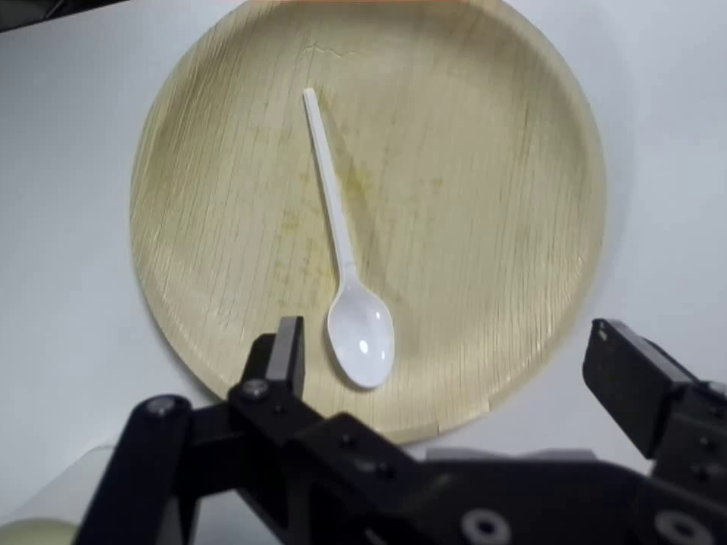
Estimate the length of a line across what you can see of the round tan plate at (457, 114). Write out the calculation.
Physical size ~ 25.4 cm
Opposite edges: (132, 222), (603, 219)
Apparent size = sqrt((603 - 132)**2 + (222 - 219)**2) = 471 px
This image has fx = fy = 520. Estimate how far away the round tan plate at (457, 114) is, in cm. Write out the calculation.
Depth = focal length * physical size / apparent size = 520 * 25.4 / 471 = 28.0 cm
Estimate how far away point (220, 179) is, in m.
0.283
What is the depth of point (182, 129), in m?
0.270
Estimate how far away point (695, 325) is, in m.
0.314
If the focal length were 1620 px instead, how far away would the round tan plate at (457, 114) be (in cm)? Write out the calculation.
Depth = focal length * physical size / apparent size = 1620 * 25.4 / 471 = 87.4 cm
